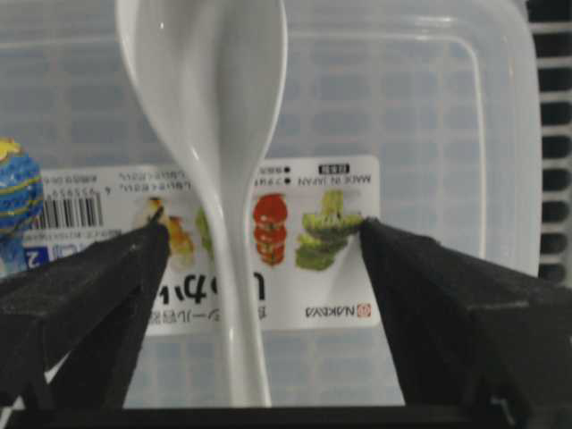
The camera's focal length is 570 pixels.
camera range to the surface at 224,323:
17.0 cm.
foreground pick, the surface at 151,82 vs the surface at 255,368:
The surface at 151,82.
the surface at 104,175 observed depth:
16.5 cm.
